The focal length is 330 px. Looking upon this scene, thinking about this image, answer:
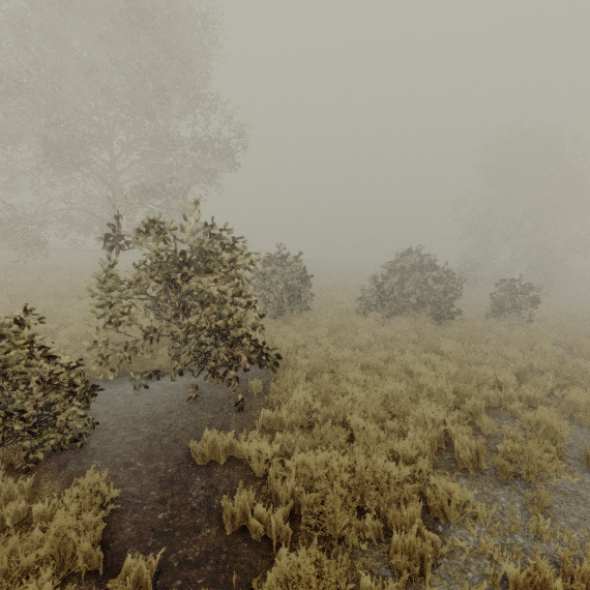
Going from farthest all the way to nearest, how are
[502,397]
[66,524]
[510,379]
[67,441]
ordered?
[510,379], [502,397], [67,441], [66,524]

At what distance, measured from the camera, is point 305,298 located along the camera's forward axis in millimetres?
13336

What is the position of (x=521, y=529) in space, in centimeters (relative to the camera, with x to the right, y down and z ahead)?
(266, 275, 377)

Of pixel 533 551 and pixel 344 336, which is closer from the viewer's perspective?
pixel 533 551

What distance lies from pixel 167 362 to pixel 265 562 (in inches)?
214

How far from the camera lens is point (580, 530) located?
3853 mm

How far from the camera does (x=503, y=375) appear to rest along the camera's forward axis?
8083mm

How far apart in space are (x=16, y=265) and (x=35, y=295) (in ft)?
34.3

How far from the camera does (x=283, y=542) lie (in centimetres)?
336

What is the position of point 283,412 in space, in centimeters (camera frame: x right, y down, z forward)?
(-19, 204, 574)

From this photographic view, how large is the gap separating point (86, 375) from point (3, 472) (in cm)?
370

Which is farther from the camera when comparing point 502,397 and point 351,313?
point 351,313

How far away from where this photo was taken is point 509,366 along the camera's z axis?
969 cm

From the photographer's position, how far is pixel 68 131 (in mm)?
16349

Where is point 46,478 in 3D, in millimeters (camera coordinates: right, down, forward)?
(-3237, 2405, 4471)

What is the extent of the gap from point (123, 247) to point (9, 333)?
264 centimetres

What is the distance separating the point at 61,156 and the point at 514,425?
21255 mm

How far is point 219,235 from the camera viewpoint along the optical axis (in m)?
6.25

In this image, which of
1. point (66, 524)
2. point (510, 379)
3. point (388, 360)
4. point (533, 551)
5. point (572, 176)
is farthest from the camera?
point (572, 176)

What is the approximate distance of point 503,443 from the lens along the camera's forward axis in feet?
17.5

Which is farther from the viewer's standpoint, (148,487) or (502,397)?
(502,397)
